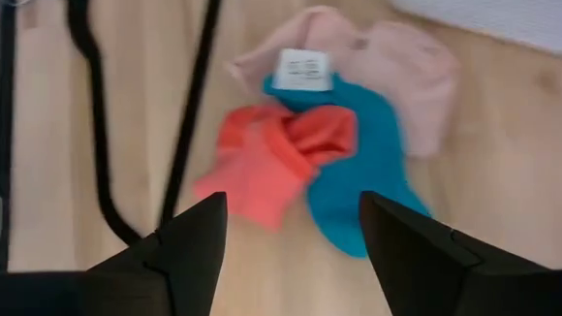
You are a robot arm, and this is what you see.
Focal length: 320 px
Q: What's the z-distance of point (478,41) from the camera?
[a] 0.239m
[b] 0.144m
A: [a] 0.239m
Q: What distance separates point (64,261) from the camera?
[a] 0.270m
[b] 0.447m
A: [a] 0.270m
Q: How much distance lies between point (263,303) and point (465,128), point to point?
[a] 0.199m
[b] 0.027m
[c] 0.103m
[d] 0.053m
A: [a] 0.199m
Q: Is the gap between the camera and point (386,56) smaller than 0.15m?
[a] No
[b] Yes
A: [a] No
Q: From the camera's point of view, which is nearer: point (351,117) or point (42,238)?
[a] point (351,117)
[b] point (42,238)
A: [a] point (351,117)
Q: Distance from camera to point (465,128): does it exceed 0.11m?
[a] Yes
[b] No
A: [a] Yes
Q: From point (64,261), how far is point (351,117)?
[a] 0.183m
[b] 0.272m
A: [b] 0.272m
